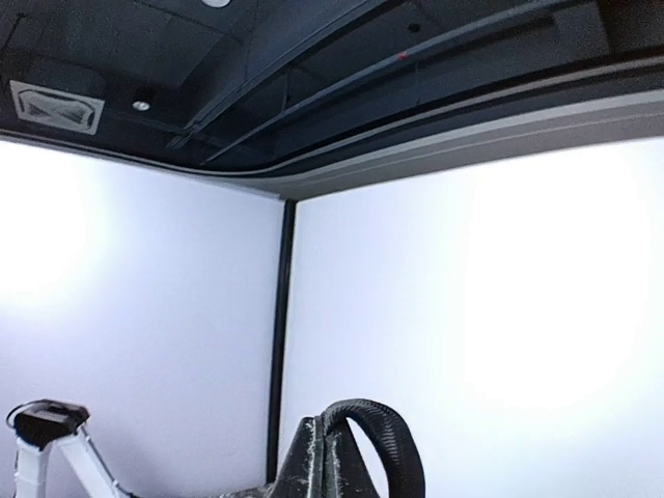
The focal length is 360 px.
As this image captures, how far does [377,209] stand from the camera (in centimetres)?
85.7

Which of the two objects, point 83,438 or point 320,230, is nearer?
point 83,438

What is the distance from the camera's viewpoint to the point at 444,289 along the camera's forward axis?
2.250 feet

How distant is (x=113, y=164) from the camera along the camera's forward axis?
790mm

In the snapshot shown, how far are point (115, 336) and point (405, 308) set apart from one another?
71.3 cm

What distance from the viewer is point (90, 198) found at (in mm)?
752

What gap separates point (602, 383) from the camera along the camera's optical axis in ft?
1.381

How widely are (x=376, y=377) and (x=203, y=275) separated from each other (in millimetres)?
539

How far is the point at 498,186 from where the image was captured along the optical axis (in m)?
0.623

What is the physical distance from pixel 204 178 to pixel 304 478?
3.262 feet

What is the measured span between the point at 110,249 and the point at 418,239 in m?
0.742

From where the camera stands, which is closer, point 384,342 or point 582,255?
point 582,255

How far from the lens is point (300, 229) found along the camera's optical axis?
1079 mm

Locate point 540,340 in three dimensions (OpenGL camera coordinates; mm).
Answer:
(375, -157, -522)

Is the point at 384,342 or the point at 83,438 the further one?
the point at 384,342

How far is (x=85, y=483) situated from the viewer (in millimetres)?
433

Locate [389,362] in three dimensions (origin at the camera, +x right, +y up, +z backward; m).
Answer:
(0.150, -0.252, -0.759)
